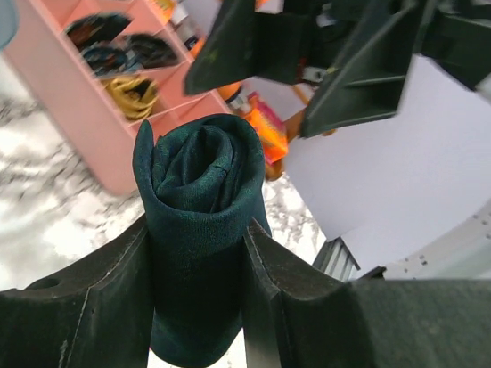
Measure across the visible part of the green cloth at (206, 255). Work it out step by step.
True size ≈ 9.5 cm
Edge pixels: (194, 121), (216, 360)
Size in the image = sqrt((216 - 194)^2 + (360 - 121)^2) = 240 px
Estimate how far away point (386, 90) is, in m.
0.209
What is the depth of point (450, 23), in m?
0.252
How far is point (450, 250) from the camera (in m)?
0.445
